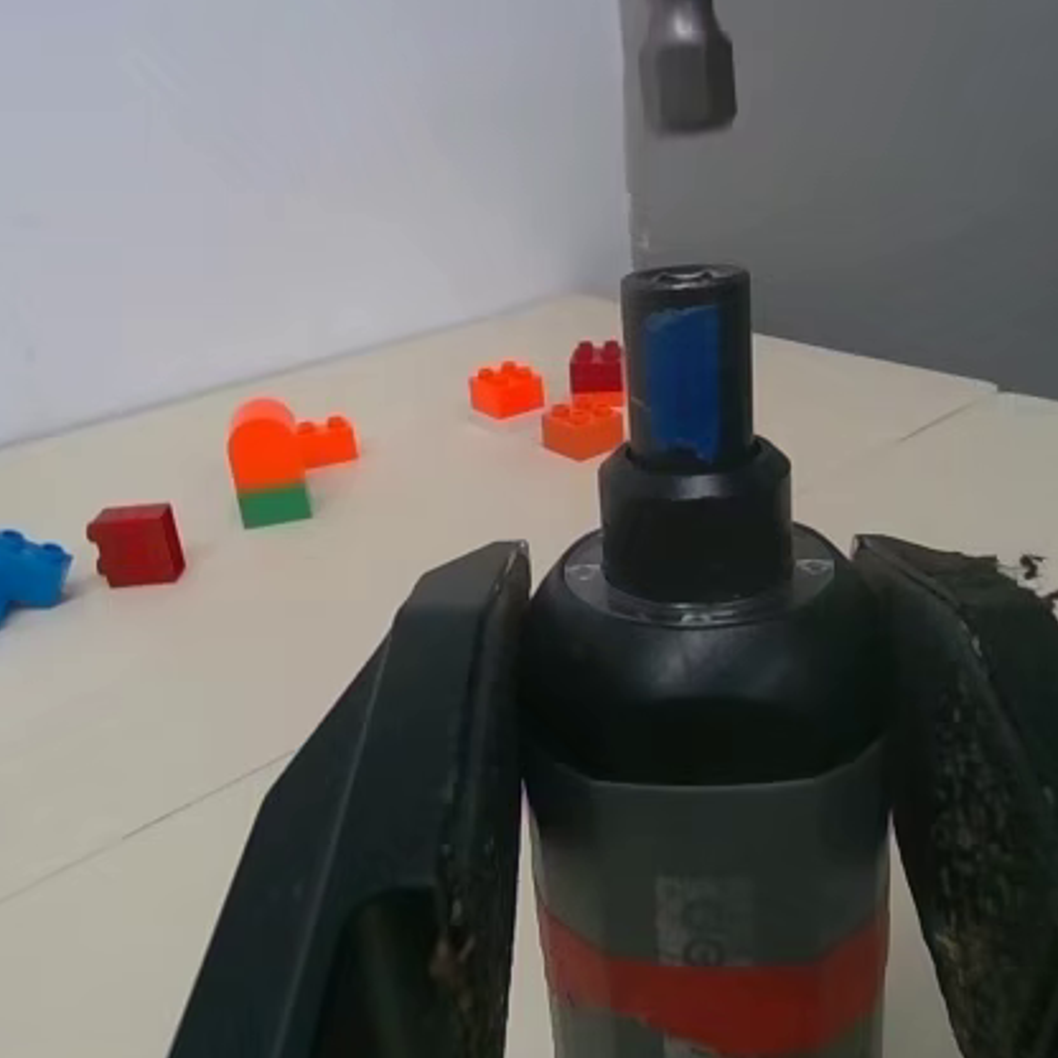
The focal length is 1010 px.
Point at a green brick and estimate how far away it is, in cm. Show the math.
Location: (281, 504)
Endpoints: (239, 511), (309, 499)
Apparent span = √((309 − 239)² + (511 − 499)²) = 71 px
True span ≈ 3.2 cm
Distance from the camera = focal length × true span / apparent span = 1010 × 3.2 / 71 = 45.5 cm
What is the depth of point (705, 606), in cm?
8.1
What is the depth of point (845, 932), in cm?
8.4
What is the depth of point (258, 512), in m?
0.466
